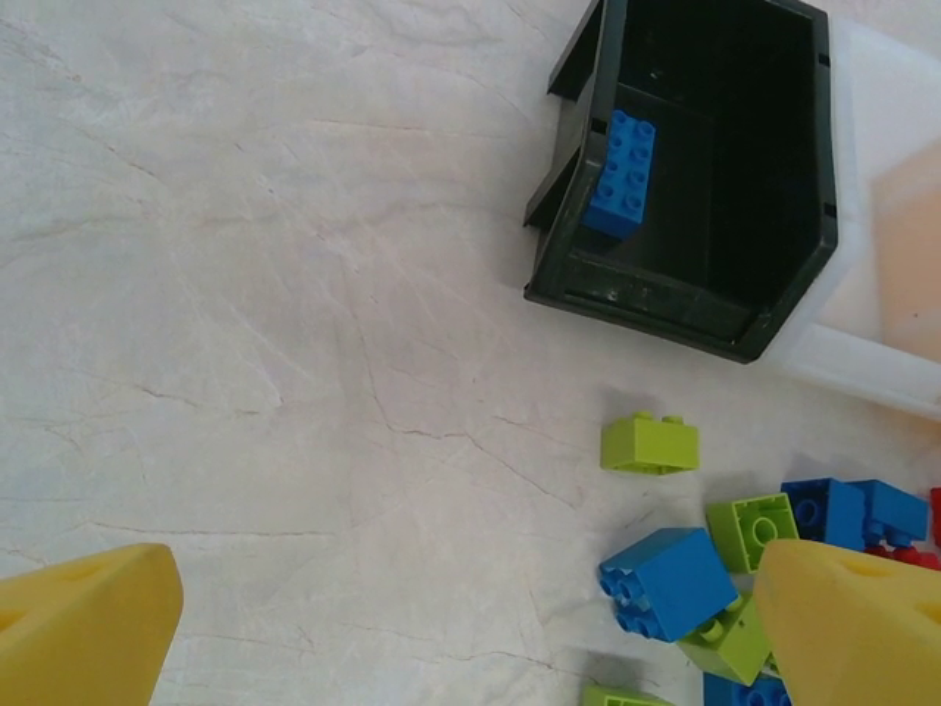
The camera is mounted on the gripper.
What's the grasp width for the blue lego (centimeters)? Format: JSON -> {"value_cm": 5.0}
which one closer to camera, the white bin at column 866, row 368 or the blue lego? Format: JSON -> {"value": "blue lego"}
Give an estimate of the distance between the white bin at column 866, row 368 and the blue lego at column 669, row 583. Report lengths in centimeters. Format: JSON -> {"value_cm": 15.2}
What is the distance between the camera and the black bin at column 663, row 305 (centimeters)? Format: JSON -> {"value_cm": 26.4}
